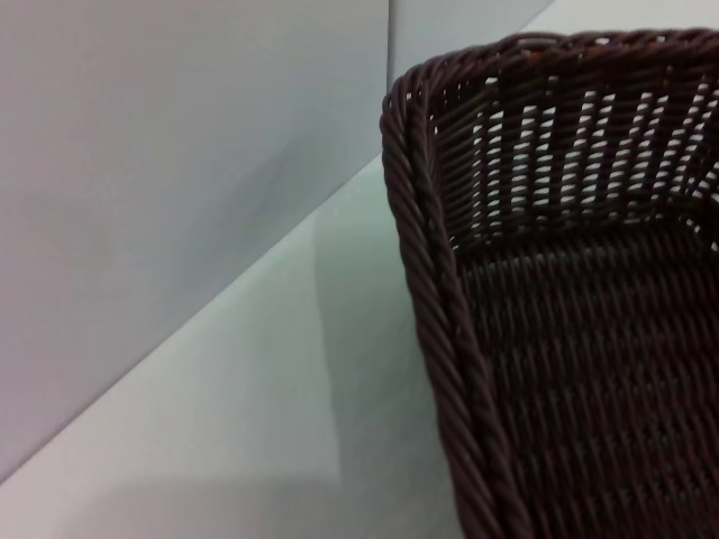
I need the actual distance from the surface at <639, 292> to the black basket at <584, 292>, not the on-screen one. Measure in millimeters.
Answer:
~26 mm
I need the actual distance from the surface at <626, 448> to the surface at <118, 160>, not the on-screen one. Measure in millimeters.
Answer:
~230 mm
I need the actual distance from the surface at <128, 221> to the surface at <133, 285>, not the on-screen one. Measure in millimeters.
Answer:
~34 mm
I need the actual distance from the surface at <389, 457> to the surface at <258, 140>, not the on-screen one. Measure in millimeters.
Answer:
~146 mm
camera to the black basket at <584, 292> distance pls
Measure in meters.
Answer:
It's about 0.332 m away.
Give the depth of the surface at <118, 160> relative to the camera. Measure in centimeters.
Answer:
Close to 23.1 cm.
